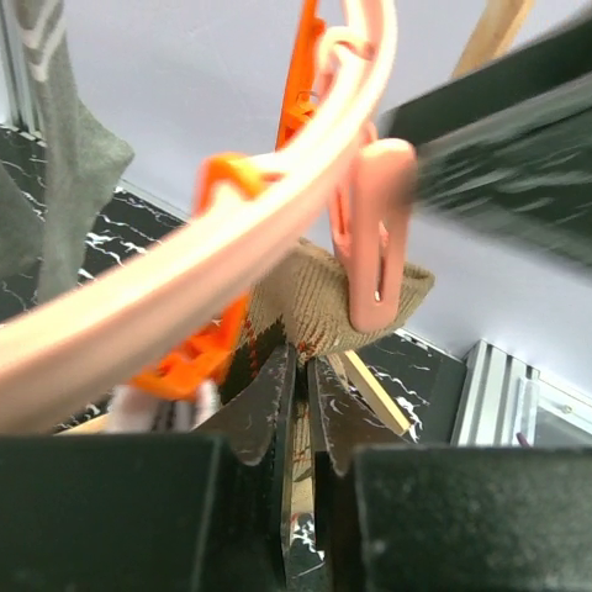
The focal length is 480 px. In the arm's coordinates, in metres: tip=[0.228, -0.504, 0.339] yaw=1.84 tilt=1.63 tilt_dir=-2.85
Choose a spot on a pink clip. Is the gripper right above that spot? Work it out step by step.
Pink clip: pixel (368, 215)
Where the gripper would land: (305, 362)
Gap right in the picture ≈ -0.003 m
Gap up in the picture ≈ -0.003 m
Picture right, in the arm's axes = (cos(yaw), sin(yaw)) = (cos(1.84), sin(1.84)) = (-0.266, 0.964)
Picture up, in the arm's axes = (-sin(yaw), cos(yaw)) = (-0.964, -0.266)
Move = gap right · picture right + gap up · picture up = -0.003 · (-0.266, 0.964) + (-0.003) · (-0.964, -0.266) = (0.004, -0.002) m
Goal = tip + move = (0.228, -0.504) + (0.004, -0.002) = (0.232, -0.506) m
Distance to move = √(0.004² + (-0.002)²) = 0.004 m
Lined up (within 0.02 m)? 0.004 < 0.02, so yes
